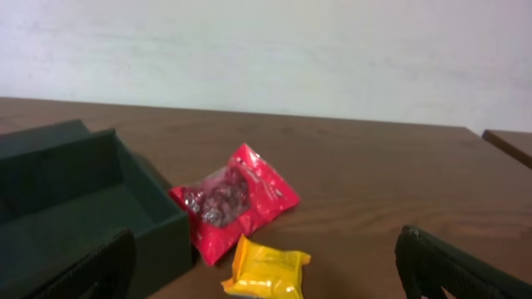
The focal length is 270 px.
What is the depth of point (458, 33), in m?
0.550
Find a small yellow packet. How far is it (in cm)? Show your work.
Pixel: (267, 267)
Edge pixels: (232, 263), (300, 283)
Apparent span = √((300 - 232)² + (283 - 263)²) = 71 px
Real span ≈ 6.6 cm
Distance = focal length · real span / apparent span = 270 · 6.6 / 71 = 25.1 cm
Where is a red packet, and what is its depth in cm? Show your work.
Pixel: (237, 199)
Edge pixels: (212, 174), (253, 231)
Apparent span = √((253 - 212)² + (231 - 174)²) = 70 px
Real span ≈ 8.4 cm
Distance = focal length · real span / apparent span = 270 · 8.4 / 70 = 32.4 cm
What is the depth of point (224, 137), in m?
0.511
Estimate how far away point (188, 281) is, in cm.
25.9
